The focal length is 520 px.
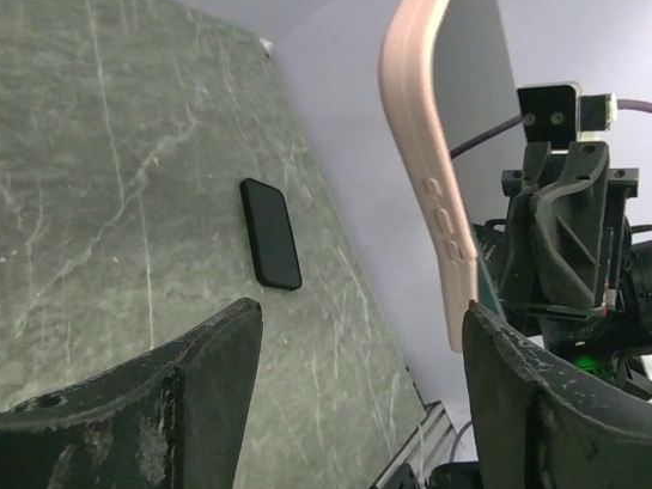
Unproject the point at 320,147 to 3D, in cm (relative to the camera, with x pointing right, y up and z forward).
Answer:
(-0.8, 17.4, 93.6)

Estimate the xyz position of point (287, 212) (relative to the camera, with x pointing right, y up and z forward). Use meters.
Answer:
(-0.052, 0.046, 0.755)

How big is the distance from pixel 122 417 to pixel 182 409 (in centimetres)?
2.1

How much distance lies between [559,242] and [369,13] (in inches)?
29.03

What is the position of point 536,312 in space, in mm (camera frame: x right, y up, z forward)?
(111, -36, 262)

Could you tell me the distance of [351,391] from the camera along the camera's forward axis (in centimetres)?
69.5

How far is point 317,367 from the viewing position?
2.169 feet

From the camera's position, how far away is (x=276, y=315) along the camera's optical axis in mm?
641

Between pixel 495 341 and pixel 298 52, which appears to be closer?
pixel 495 341

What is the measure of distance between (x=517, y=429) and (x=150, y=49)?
0.684 meters

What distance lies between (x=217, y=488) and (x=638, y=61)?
0.797m

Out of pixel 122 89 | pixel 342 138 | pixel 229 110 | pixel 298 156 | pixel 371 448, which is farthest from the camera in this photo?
pixel 342 138

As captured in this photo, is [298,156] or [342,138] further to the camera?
[342,138]

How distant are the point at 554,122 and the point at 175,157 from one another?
0.435m

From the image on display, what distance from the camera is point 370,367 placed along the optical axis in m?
0.760

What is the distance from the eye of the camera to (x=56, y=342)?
421mm

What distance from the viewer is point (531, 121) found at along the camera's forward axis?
12.84 inches

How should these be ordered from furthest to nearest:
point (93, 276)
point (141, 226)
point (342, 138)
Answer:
point (342, 138)
point (141, 226)
point (93, 276)

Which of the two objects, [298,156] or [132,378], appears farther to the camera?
[298,156]

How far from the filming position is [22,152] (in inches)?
18.37

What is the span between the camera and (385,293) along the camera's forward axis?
2.956 ft

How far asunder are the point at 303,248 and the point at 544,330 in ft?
1.477

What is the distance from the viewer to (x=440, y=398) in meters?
0.879
